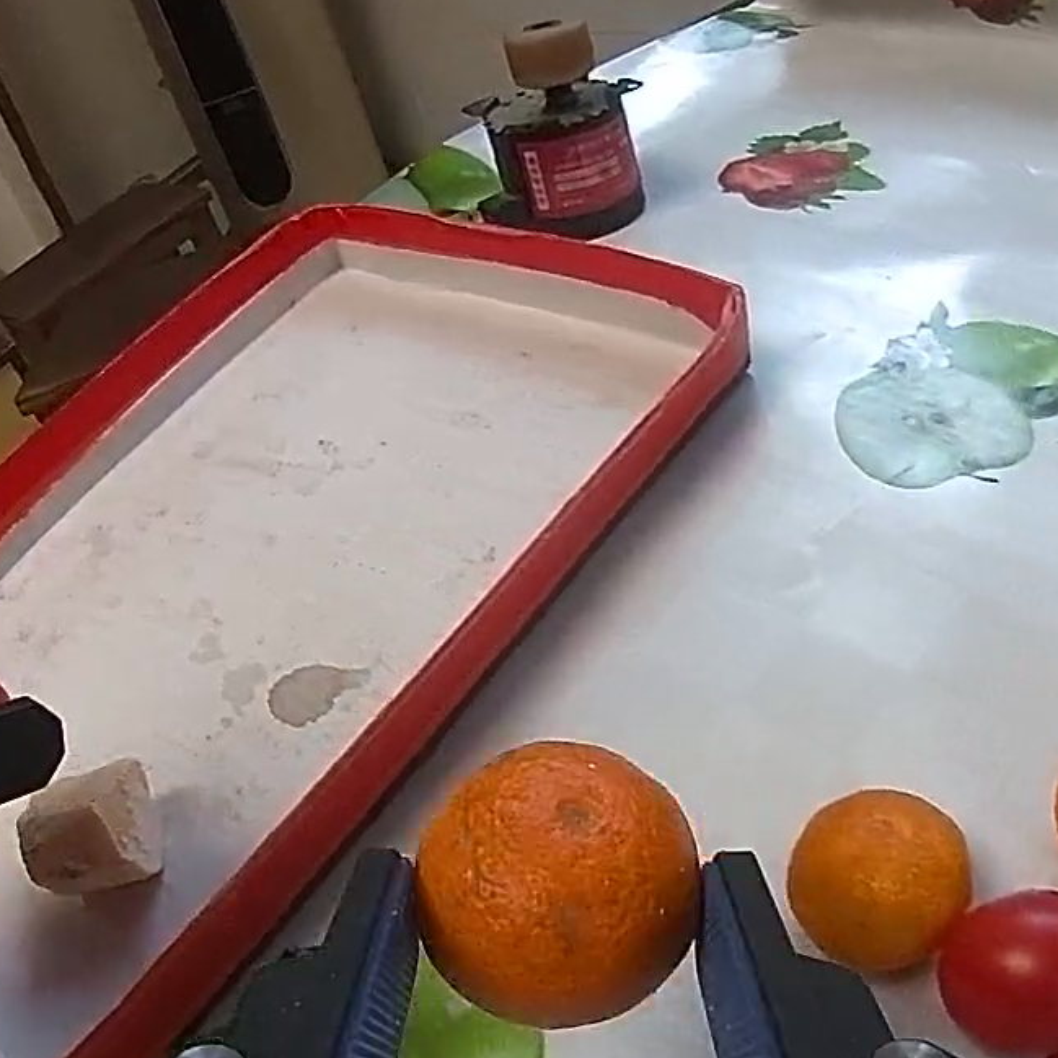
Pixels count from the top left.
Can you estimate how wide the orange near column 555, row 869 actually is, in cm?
3.4 centimetres
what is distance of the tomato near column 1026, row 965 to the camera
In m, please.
0.149 metres
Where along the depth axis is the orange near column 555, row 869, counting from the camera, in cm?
10.8 centimetres
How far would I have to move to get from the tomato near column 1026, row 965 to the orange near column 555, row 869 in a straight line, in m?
0.095 metres
